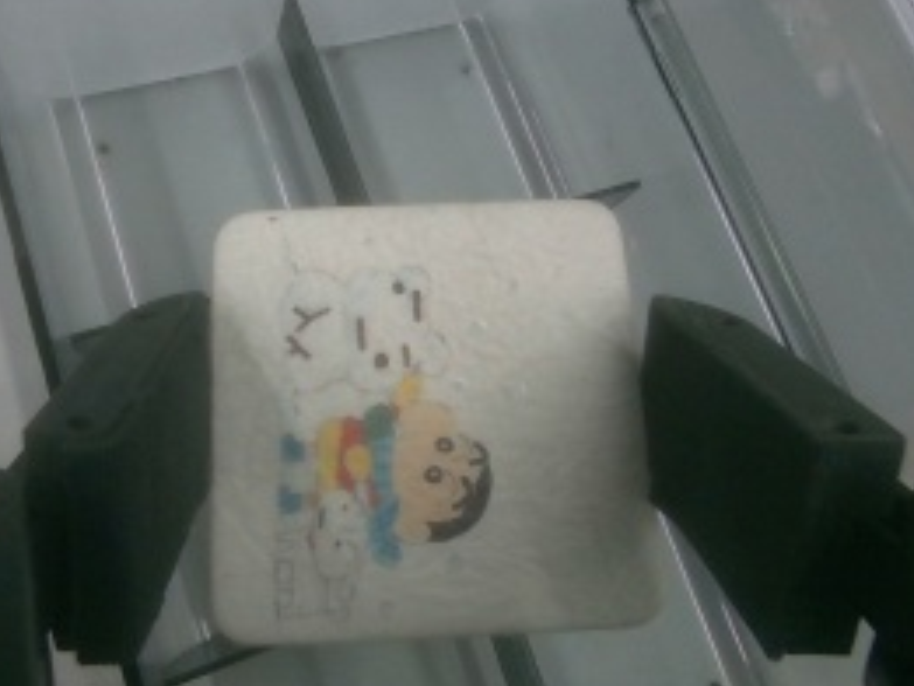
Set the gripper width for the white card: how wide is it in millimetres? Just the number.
51
